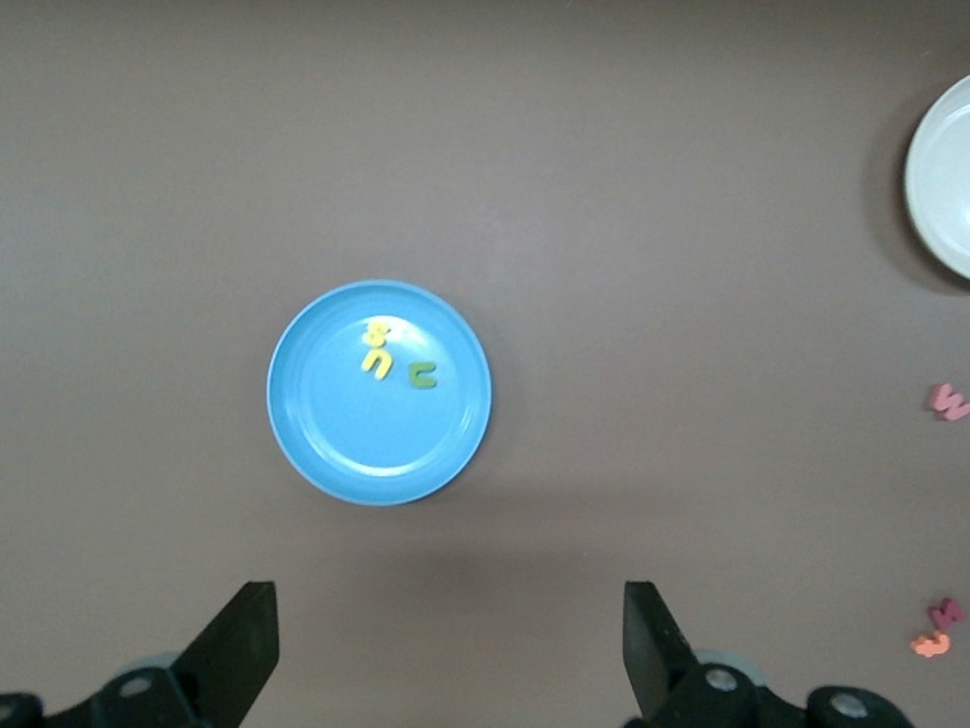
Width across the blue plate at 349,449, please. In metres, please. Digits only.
0.199

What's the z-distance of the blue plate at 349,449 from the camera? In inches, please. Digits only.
21.0

